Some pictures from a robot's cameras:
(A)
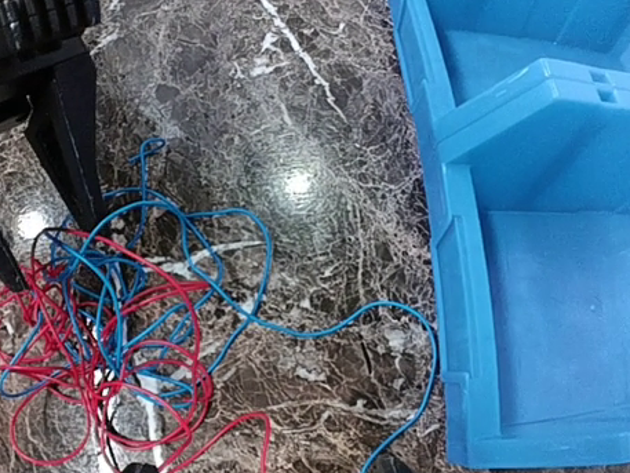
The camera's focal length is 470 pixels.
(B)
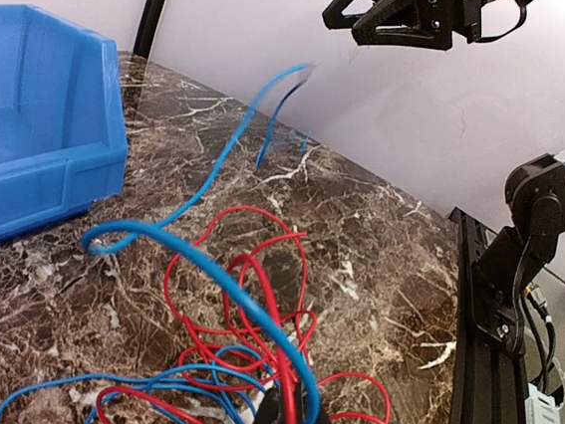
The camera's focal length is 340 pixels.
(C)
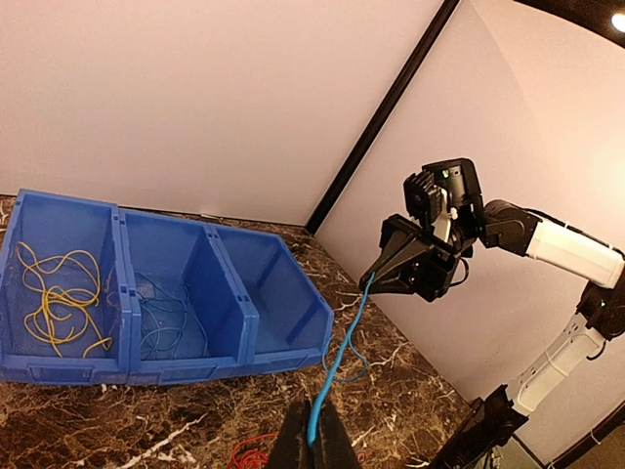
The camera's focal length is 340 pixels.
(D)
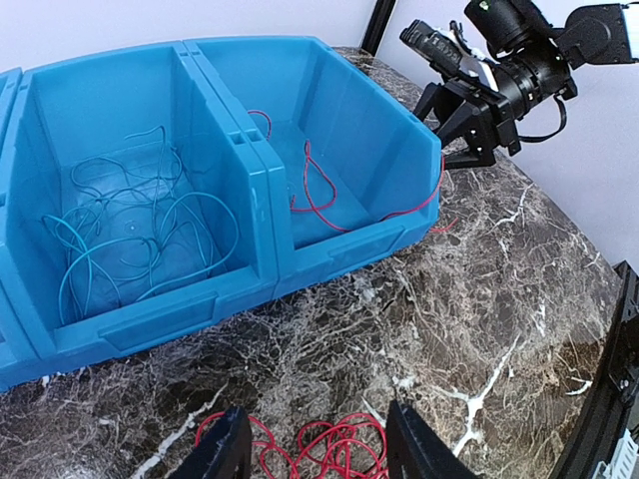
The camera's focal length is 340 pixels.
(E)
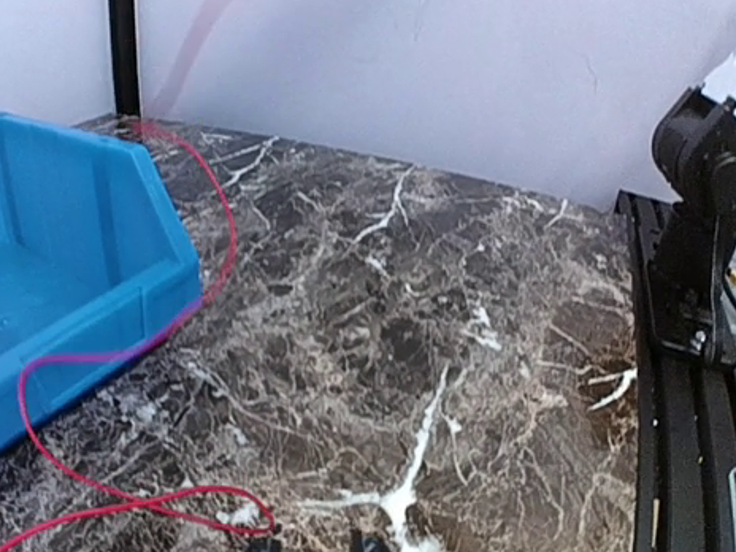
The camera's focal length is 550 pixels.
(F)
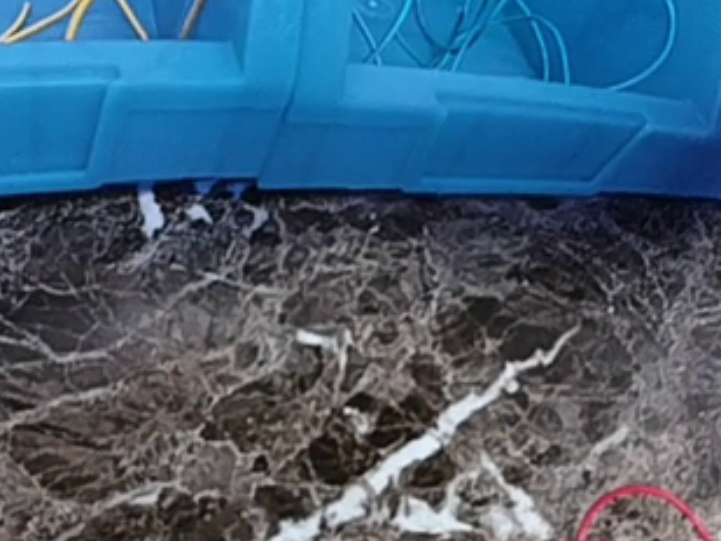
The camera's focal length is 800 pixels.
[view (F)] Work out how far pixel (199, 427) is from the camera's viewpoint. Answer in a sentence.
I'd estimate 0.185 metres.
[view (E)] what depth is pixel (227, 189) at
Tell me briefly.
0.498 metres or so.
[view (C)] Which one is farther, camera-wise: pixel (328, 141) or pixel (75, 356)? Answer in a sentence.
Pixel (328, 141) is more distant.
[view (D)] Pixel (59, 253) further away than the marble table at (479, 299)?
no
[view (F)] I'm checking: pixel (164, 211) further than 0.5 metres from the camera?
no
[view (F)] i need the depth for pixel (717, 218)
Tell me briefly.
Approximately 0.312 metres.
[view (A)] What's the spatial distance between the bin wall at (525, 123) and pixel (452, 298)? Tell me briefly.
Around 0.087 metres.
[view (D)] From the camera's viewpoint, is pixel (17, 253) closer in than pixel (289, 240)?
yes
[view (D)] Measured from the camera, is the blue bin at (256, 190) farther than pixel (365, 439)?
no
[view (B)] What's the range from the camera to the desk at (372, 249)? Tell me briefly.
0.308 metres or so.
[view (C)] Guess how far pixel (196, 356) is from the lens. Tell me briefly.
0.438 metres.
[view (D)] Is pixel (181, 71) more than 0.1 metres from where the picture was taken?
yes
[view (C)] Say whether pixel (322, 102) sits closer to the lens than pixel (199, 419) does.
no
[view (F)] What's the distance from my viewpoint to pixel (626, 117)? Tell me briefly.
Close to 0.227 metres.
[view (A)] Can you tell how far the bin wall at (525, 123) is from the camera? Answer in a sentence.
Its depth is about 0.191 metres.
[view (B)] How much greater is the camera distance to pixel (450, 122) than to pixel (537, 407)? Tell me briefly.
0.291 metres, approximately.
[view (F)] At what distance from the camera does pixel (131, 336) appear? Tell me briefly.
Estimated at 0.193 metres.
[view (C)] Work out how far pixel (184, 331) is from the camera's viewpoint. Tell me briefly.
About 0.464 metres from the camera.
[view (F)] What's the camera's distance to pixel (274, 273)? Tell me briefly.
Roughly 0.218 metres from the viewpoint.
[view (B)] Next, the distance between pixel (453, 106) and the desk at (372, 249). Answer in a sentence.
I get 0.317 metres.
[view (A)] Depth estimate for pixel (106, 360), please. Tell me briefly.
Around 0.225 metres.
